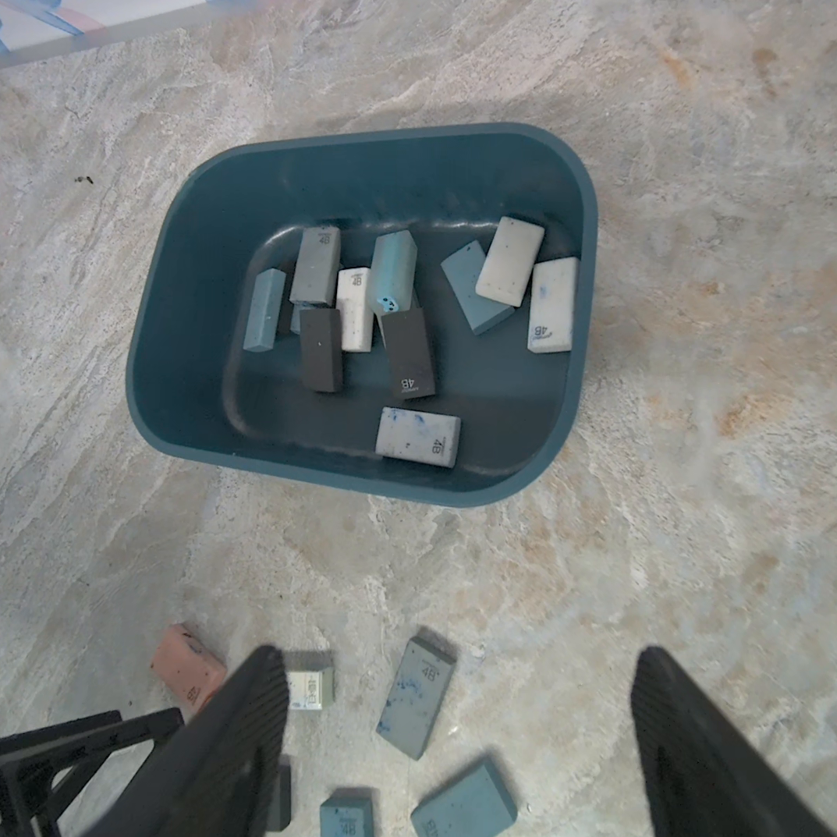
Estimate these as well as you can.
1. If I exchange the positions of the pink eraser at [187, 664] and the teal eraser at [395, 252], which way does the pink eraser at [187, 664] travel in this photo, left or right? Answer in JSON.
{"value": "right"}
2. Hauling the white eraser at [515, 242] over to the pink eraser at [187, 664], which side of the white eraser at [515, 242] is the leading side, right or left? Answer in JSON.
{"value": "left"}
3. If my eyes are on the black eraser at [317, 320] and I'm where the camera is, should I glance left or right to spot the white eraser at [515, 242]? Answer in JSON.
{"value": "right"}
